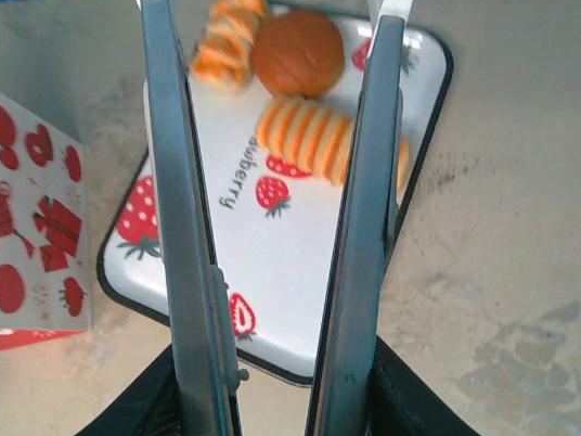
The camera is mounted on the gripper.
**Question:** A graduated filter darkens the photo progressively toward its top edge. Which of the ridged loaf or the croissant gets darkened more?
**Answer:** the croissant

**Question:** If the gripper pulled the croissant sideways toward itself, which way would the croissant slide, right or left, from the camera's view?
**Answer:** right

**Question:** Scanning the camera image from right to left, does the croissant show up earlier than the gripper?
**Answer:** no

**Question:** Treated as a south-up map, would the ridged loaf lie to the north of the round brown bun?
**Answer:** yes

